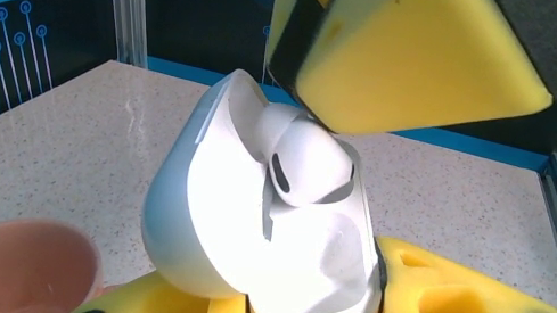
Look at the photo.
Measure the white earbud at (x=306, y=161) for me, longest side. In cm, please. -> Approx. 2.1 centimetres.
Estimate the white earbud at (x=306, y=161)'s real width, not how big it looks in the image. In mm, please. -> Approx. 13 millimetres.
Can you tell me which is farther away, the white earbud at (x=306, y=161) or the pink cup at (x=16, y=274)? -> The pink cup.
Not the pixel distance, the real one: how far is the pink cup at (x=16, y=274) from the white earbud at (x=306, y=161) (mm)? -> Approx. 355 millimetres.
